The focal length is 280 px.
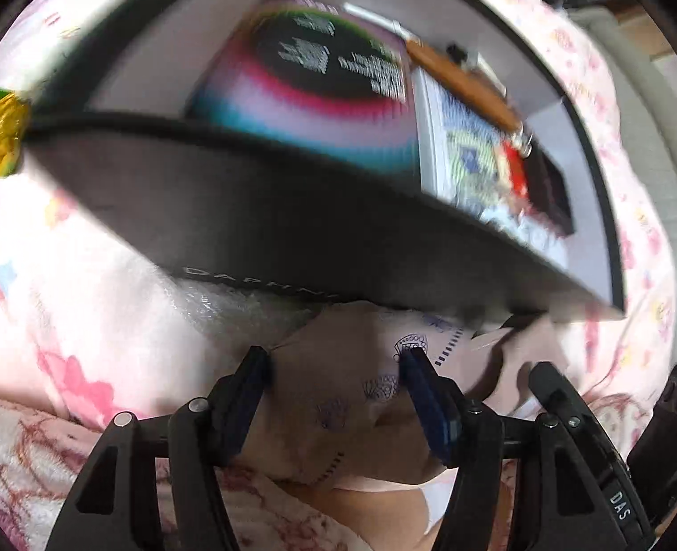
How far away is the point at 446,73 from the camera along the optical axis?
0.527 feet

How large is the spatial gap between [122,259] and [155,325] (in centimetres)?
3.5

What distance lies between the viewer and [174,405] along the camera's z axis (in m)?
0.102

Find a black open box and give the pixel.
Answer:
[291,223]

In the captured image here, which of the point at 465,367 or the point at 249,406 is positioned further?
the point at 465,367

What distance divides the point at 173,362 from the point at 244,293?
49 millimetres

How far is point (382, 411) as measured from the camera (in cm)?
10.5

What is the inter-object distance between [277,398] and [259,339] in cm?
3.1

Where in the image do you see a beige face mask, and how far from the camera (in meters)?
[344, 375], 0.108 meters

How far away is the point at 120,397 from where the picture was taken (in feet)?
0.292

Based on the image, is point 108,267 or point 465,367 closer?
point 108,267

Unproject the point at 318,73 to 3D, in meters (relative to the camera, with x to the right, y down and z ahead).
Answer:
(-0.010, -0.107, 0.116)

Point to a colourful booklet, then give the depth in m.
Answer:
[317,80], 0.116 m

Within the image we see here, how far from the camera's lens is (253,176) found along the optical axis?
4.7 cm

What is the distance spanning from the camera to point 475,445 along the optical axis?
0.178 ft

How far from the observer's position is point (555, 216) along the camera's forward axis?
7.36 inches

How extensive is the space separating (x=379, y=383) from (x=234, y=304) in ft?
0.247

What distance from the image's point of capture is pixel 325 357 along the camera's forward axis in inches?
4.36

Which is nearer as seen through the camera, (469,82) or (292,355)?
(292,355)

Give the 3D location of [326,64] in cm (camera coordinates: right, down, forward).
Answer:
(-0.6, -11.8, 11.9)
